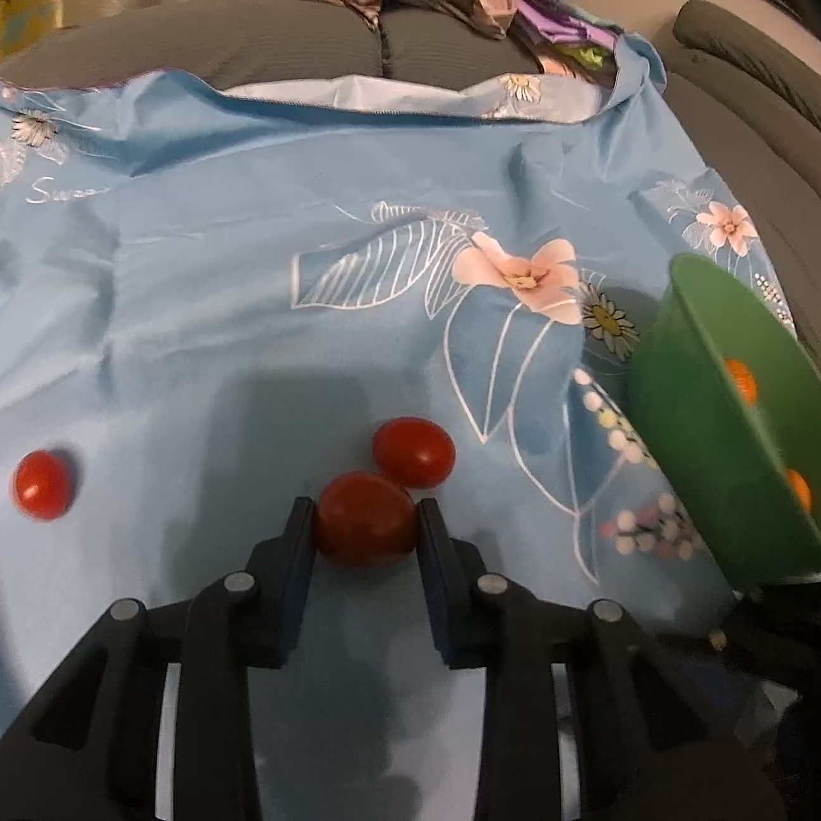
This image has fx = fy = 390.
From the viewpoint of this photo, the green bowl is 0.12 m away.
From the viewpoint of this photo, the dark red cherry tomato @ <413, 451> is 0.13 m away.
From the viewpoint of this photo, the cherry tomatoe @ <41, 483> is 0.10 m away.
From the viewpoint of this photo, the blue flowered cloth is 0.16 m away.
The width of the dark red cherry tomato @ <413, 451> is 0.03 m.
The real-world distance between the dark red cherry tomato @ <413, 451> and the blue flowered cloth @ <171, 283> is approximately 0.14 m.
